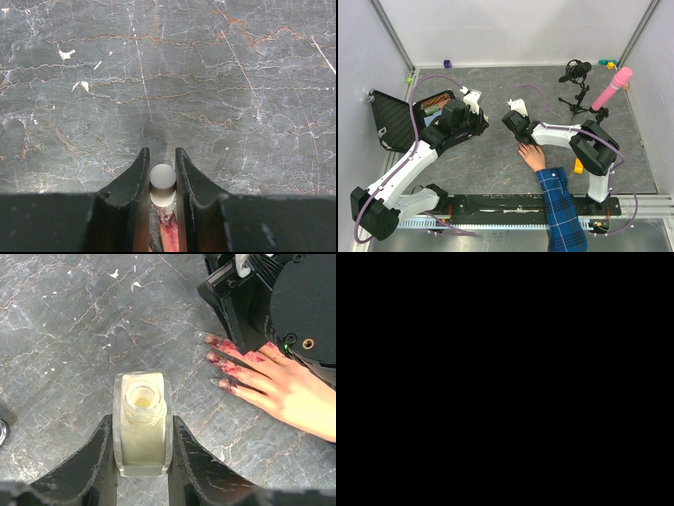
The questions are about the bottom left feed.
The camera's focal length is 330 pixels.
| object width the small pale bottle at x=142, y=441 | 0.9 inches |
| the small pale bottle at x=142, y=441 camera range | 4.9 inches |
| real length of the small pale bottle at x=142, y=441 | 1.6 inches |
